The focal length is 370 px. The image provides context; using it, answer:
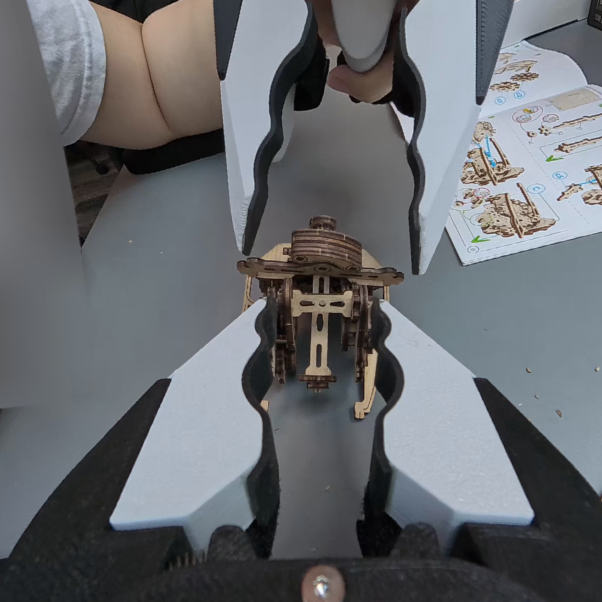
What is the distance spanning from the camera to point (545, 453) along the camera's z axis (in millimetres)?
67

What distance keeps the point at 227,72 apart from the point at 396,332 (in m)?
0.116

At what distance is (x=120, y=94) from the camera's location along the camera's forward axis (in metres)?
0.350

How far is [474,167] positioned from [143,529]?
0.281 metres

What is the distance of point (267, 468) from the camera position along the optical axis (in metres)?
0.071

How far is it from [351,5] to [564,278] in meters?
0.159

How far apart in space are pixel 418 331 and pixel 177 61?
1.140ft

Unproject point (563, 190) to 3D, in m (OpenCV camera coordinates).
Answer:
(0.162, -0.066, 0.220)

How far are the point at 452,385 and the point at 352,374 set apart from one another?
0.331ft

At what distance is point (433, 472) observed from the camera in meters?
0.065

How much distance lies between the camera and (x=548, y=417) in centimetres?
14.1

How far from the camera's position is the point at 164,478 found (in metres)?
0.068

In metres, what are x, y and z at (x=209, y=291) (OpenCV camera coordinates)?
(-0.062, -0.004, 0.266)

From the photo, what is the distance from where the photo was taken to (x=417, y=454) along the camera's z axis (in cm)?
6.9

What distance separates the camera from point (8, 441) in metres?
0.231

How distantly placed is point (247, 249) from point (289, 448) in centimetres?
9.4

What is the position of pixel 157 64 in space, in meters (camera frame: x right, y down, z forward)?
(-0.121, -0.201, 0.353)

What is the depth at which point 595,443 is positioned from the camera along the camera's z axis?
0.130m
